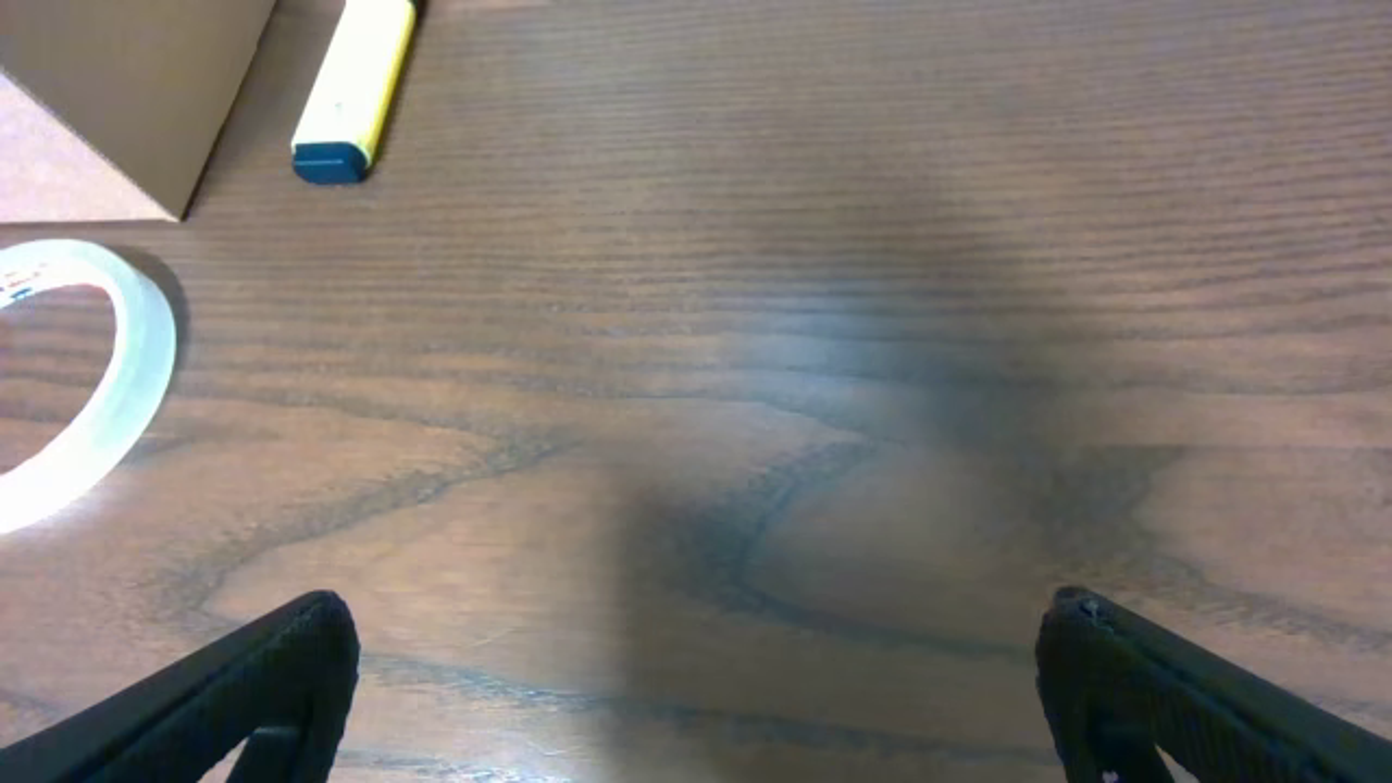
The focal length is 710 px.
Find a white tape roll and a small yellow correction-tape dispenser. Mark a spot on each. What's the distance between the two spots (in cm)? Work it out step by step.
White tape roll: pixel (46, 264), depth: about 22.8 cm
Small yellow correction-tape dispenser: pixel (351, 96), depth: about 24.2 cm
Difference across the image: about 11.0 cm
Depth difference = 24.2 - 22.8 = 1.4 cm
Distance = sqrt(difference across the image^2 + depth difference^2) = sqrt(11.0^2 + 1.4^2) = 11.1 cm
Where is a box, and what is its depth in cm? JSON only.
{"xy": [122, 68], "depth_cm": 22.0}
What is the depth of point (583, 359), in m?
0.20
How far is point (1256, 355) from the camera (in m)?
0.19
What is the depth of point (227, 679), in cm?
7.0
